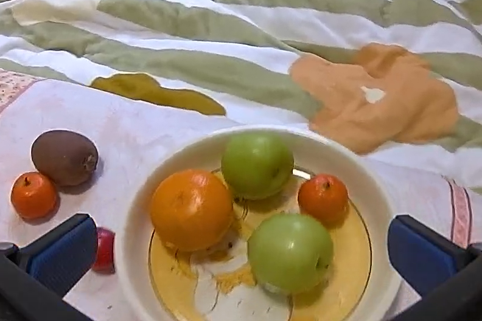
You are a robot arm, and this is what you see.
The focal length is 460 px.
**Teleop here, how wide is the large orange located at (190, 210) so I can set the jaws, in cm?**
5.8cm.

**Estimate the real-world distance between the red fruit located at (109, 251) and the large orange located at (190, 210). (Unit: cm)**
7.1cm.

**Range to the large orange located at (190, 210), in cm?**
30.0cm.

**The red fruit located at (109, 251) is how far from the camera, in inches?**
12.2in.

